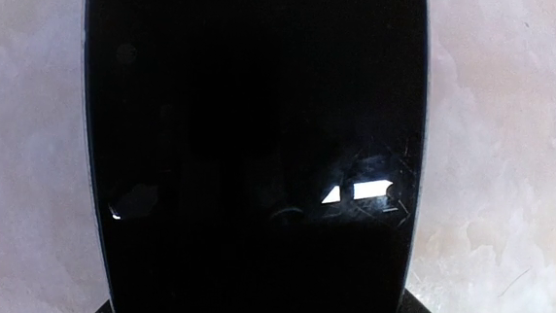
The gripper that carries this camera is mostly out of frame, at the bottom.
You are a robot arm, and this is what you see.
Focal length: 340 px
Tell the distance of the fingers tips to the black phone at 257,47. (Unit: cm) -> 7.5
